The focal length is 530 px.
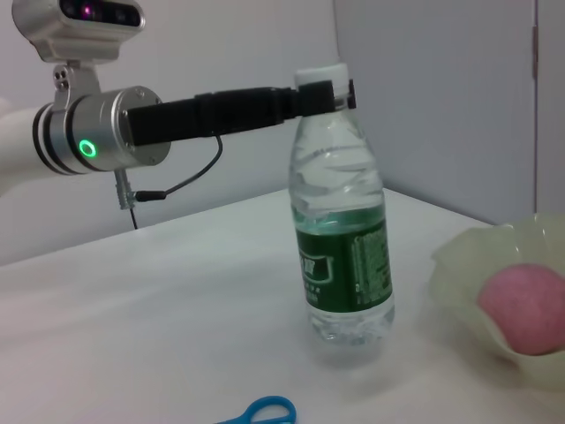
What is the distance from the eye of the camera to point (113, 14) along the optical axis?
35.3 centimetres

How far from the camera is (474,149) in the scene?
60.5cm

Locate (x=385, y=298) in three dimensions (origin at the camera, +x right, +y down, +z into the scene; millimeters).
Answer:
(64, 56, 355)

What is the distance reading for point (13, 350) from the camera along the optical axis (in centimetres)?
49.1

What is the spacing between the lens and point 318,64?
0.84m

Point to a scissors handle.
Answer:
(266, 411)

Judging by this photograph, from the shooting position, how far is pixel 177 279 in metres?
0.59

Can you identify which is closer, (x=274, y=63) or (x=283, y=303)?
(x=283, y=303)

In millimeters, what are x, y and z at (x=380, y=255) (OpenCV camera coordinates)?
(60, 27, 345)

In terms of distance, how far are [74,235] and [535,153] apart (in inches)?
23.62

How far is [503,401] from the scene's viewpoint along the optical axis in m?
0.34

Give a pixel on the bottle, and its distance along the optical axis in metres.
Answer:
[346,256], 0.335 metres

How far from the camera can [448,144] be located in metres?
0.65

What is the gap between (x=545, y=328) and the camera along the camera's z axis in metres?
0.35

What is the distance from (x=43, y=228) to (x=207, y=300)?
33.9 cm

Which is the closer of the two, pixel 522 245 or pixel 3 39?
pixel 522 245

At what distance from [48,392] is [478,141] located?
0.49 metres

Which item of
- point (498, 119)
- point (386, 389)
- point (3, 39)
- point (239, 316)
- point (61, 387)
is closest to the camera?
point (386, 389)

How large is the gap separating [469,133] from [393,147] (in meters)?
0.17
